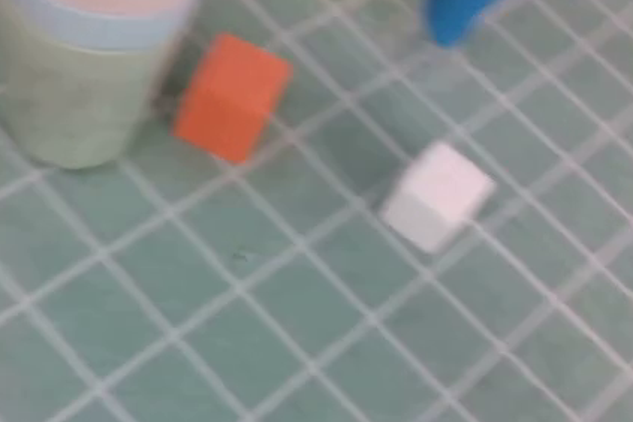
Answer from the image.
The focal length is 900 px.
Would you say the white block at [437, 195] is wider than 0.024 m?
yes

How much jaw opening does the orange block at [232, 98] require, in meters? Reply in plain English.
Somewhere near 0.039 m.

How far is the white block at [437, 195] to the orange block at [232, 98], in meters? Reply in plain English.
Estimated: 0.102 m.

